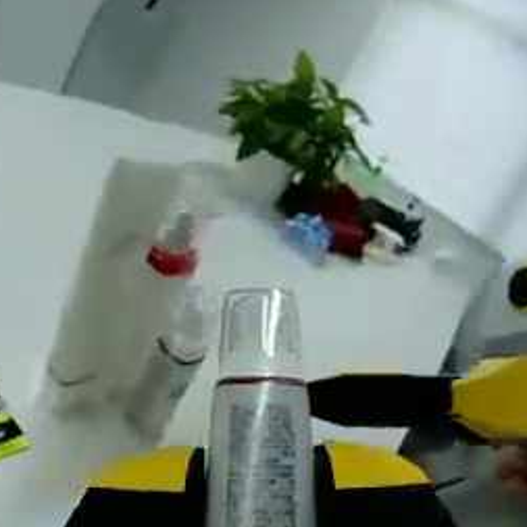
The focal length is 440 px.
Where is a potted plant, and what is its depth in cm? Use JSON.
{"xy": [292, 126], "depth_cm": 94.0}
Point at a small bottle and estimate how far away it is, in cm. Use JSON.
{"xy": [176, 359], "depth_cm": 27.4}
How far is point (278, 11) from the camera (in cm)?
244.9
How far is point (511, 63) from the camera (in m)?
1.854
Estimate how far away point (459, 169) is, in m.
2.053
